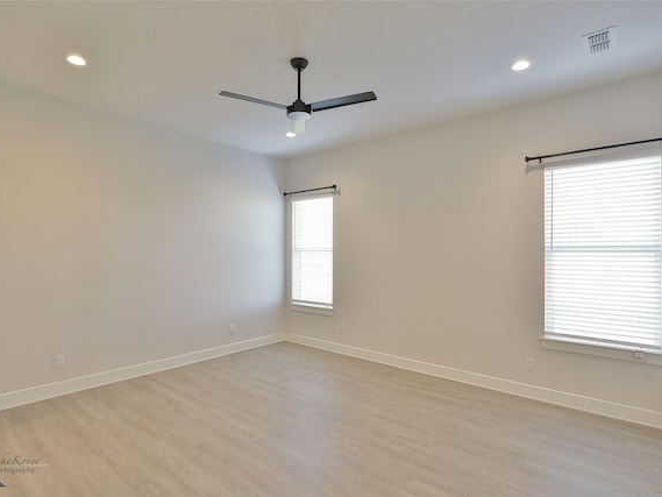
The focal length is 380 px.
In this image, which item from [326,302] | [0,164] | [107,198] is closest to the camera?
[0,164]

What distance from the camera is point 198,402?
3.53m

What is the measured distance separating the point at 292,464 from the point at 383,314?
2.56m

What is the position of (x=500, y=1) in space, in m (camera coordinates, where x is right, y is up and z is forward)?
(0.99, 1.44, 2.24)

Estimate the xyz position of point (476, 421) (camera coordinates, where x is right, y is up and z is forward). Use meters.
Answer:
(1.20, -1.43, 3.16)

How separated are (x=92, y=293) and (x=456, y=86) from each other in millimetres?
4113

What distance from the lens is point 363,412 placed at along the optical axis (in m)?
3.33

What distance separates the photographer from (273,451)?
2684 mm

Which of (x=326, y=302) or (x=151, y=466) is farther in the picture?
(x=326, y=302)

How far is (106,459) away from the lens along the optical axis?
255 cm

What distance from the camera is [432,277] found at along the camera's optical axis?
4411 millimetres

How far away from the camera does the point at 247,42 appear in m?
2.63

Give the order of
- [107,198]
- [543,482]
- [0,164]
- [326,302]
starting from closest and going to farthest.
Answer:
[543,482] < [0,164] < [107,198] < [326,302]

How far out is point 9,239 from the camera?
338cm

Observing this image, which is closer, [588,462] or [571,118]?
[588,462]

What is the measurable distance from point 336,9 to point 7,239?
3.43 metres

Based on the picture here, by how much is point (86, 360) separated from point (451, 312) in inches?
154

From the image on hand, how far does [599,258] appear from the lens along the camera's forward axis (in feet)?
11.0

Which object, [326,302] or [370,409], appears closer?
[370,409]

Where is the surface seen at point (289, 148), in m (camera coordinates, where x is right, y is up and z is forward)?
(-0.60, 1.42, 5.40)

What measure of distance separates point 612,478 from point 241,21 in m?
3.70

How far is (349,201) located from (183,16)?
320 centimetres

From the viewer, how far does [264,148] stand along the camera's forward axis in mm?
5384
